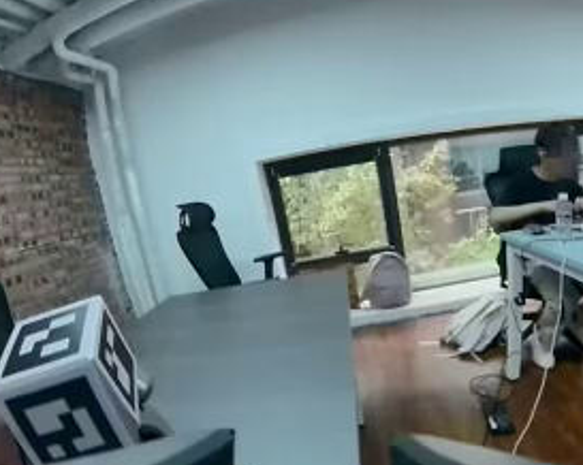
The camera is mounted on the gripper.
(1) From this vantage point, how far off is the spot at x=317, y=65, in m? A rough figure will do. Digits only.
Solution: 2.1
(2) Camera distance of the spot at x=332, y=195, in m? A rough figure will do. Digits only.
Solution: 2.4
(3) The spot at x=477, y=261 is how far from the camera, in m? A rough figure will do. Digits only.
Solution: 2.4
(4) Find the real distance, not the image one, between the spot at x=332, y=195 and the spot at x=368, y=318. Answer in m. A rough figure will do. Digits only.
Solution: 1.0
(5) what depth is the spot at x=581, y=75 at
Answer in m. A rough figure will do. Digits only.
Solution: 1.9
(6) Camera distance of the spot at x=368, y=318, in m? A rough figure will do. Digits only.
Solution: 2.2
